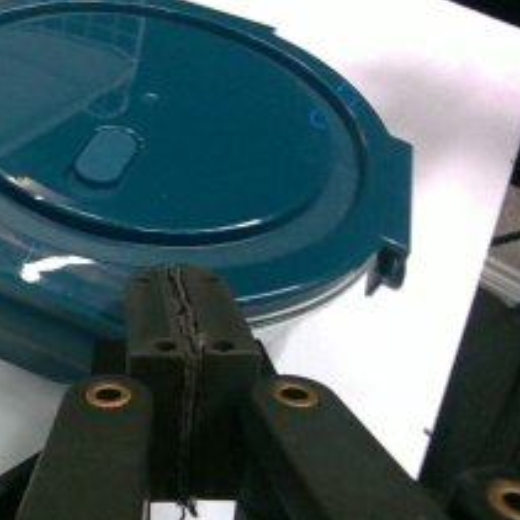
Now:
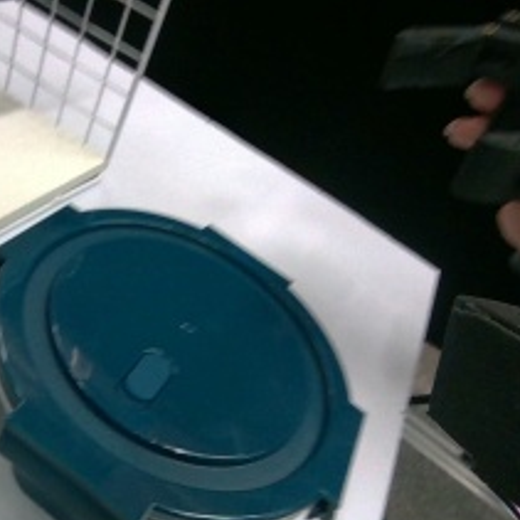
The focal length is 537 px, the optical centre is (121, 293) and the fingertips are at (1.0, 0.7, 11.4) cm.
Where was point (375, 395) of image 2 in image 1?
[468, 163]
